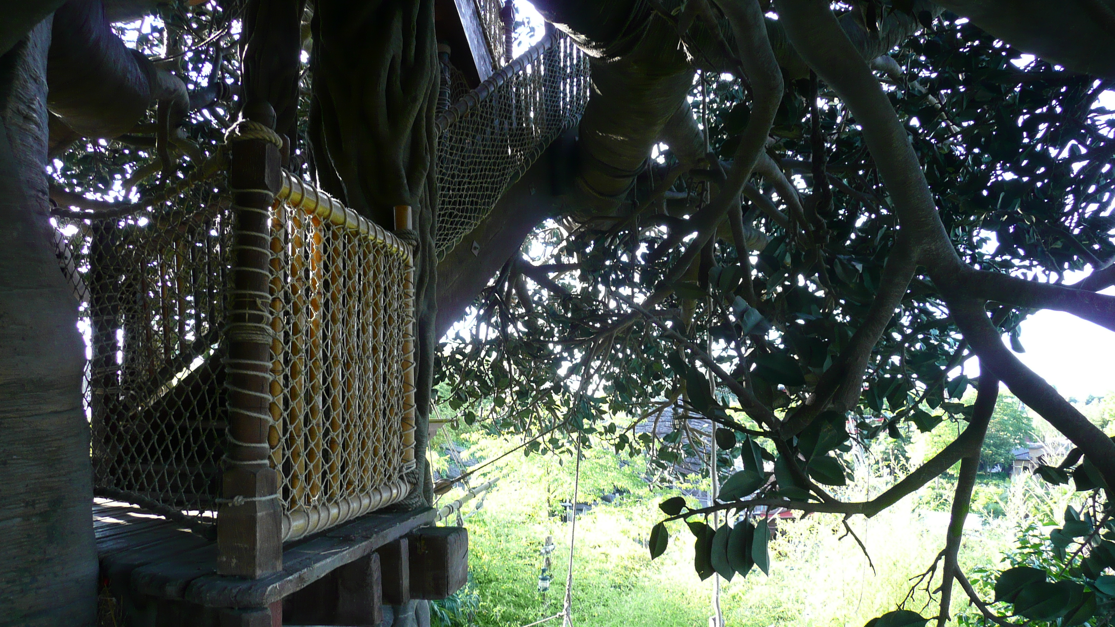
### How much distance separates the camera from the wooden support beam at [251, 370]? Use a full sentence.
The camera depth at the wooden support beam at [251, 370] is 2.0 meters.

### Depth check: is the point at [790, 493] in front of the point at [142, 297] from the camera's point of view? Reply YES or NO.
YES

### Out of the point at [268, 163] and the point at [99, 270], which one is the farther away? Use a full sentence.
Measured from the camera, the farther of the point at [268, 163] and the point at [99, 270] is the point at [99, 270].

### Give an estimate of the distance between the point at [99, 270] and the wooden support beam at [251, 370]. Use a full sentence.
The point at [99, 270] and the wooden support beam at [251, 370] sit about 1.3 meters from each other.

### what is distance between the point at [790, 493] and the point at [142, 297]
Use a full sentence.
The distance of the point at [790, 493] from the point at [142, 297] is about 2.2 meters.

